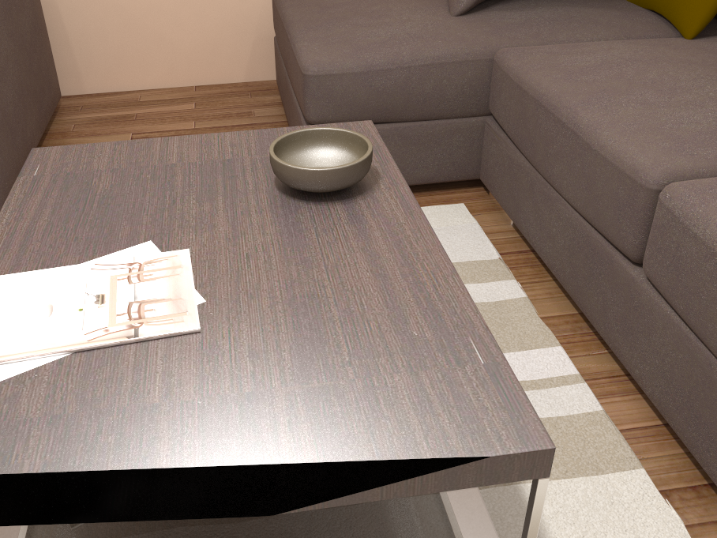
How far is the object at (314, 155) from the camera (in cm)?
150.4
